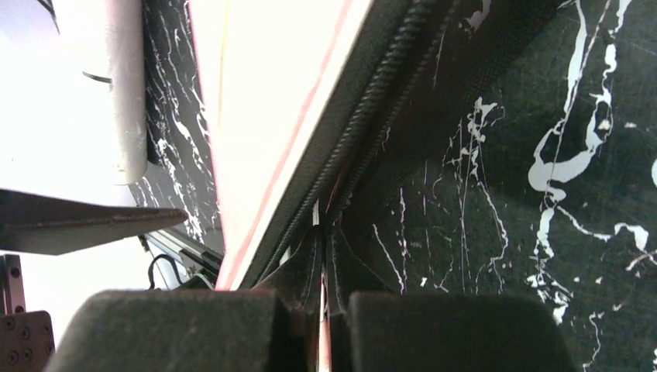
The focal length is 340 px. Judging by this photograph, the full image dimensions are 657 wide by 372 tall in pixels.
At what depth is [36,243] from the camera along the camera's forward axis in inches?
5.80

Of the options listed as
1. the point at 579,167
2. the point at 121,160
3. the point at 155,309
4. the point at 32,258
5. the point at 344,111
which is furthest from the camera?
the point at 32,258

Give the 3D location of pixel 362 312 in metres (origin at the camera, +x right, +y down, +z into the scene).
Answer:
(0.003, 0.012, 0.033)

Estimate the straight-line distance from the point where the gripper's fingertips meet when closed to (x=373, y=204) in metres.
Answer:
0.08

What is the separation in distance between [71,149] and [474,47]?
0.70 m

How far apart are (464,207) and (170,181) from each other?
1.352 ft

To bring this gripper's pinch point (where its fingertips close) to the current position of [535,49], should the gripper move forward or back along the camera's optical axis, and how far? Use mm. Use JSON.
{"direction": "back", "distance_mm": 21}

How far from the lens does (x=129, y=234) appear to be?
17.7 centimetres

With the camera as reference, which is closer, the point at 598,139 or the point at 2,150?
the point at 598,139

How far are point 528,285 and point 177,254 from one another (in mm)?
552

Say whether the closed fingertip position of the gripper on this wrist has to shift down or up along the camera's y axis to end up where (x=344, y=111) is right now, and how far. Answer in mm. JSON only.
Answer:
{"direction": "up", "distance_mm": 41}

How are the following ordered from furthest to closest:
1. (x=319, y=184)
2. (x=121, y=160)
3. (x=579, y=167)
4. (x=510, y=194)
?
(x=121, y=160), (x=510, y=194), (x=579, y=167), (x=319, y=184)

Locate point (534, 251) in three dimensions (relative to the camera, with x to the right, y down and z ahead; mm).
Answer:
(100, 30, 162)

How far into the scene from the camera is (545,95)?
132 mm

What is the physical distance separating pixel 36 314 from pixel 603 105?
0.898 ft

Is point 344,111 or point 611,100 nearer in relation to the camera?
point 344,111

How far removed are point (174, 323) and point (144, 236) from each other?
0.79 metres

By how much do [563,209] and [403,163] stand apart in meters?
0.08

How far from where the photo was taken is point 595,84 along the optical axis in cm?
12.1

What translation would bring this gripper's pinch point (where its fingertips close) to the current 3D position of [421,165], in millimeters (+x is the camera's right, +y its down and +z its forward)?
(52, -33, 35)

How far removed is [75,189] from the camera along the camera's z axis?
0.61 metres

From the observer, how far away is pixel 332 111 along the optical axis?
0.304ft

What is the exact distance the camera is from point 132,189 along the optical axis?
61.8cm

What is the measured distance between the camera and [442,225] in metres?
0.19

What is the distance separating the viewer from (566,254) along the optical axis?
0.15 m

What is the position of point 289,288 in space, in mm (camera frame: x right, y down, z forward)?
(-9, 23, 79)

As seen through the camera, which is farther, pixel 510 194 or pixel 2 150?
pixel 2 150
